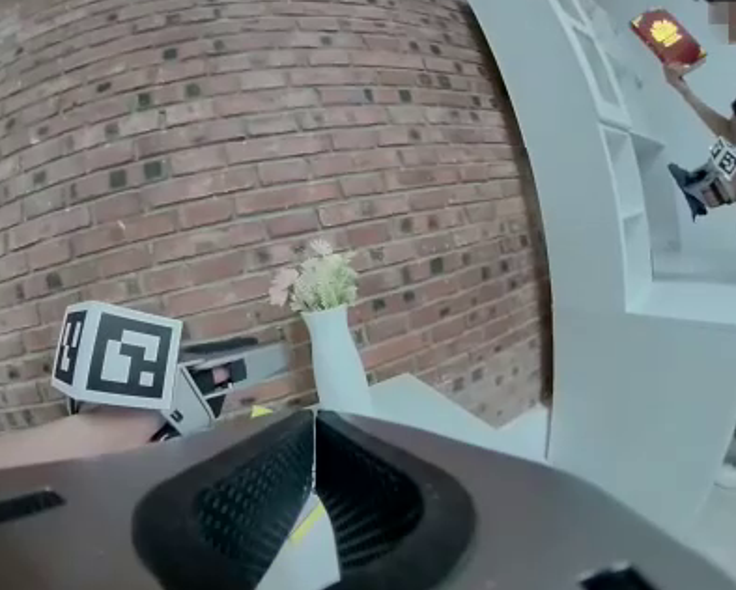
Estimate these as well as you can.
Point column 467, row 211 vs point column 290, row 211, which is nearer the lens?
Point column 290, row 211.
What distance is the vase at column 331, row 355 from the camera at?
Roughly 45.6 cm.
Which is nearer in depth, point column 170, row 77 or point column 118, row 342?
That's point column 118, row 342.
What's the depth of point column 107, row 103 in this frame?
The depth is 37.7 cm.
Tell me which of point column 208, row 361 and point column 208, row 267 sits nearer to the lens.
It looks like point column 208, row 361 is nearer.
